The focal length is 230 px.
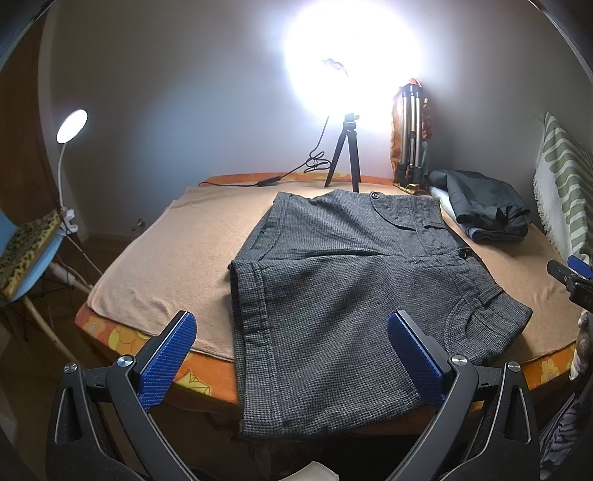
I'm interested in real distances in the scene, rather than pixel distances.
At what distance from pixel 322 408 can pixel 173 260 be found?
32.7 centimetres

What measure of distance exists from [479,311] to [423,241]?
0.531 feet

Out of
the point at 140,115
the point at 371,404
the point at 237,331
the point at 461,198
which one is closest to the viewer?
the point at 371,404

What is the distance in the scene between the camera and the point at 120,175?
0.784 metres

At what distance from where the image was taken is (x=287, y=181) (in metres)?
0.614

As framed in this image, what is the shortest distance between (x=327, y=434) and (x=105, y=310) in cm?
35.4

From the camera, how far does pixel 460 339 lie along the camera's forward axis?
0.189 m

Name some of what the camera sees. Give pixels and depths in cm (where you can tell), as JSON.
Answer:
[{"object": "chair", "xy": [30, 252]}, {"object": "tan blanket", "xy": [167, 252], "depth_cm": 37.7}]

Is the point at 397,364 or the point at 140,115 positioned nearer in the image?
the point at 397,364

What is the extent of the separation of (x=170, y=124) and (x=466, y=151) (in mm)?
986

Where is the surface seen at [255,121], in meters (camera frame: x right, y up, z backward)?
(-0.110, 0.371, -0.591)

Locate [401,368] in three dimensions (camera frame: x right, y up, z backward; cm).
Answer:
(10.6, -12.0, -17.9)

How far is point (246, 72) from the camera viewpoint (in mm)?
499

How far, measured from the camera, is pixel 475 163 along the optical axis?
1.692ft

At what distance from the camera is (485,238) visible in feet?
1.214

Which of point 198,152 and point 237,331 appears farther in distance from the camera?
point 198,152

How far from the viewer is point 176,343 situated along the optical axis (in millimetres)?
82

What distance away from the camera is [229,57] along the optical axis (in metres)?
0.471
